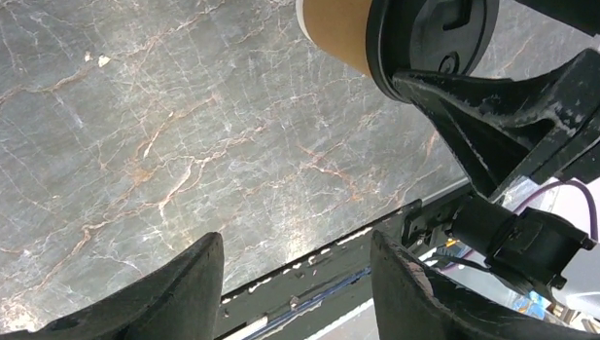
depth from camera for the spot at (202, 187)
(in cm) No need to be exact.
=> About 30 centimeters
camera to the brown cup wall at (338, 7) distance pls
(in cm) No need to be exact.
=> About 23 centimeters
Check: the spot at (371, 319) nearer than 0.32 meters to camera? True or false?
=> False
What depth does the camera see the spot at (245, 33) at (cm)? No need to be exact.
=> About 27 centimeters
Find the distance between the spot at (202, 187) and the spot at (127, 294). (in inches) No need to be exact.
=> About 8 inches
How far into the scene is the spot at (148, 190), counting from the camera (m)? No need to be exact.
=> About 0.27 meters
